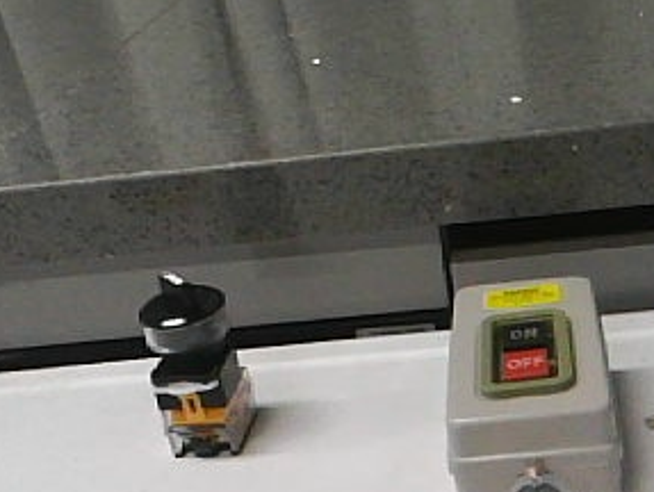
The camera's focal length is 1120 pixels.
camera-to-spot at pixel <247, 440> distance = 472 mm
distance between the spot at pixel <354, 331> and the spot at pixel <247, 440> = 95 mm
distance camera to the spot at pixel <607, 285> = 511 mm
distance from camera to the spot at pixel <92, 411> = 518 mm
